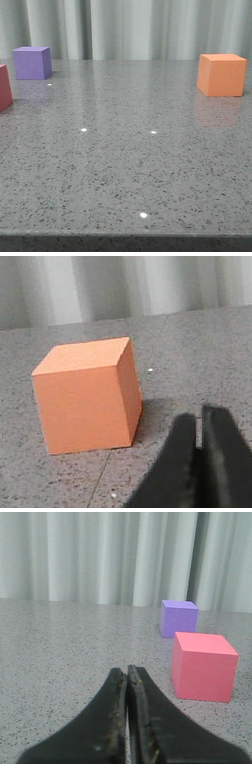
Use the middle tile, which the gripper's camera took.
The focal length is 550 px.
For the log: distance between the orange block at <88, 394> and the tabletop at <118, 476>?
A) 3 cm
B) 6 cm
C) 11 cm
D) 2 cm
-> B)
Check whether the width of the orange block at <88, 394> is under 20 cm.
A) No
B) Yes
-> B)
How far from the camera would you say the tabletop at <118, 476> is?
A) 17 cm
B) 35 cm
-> B)
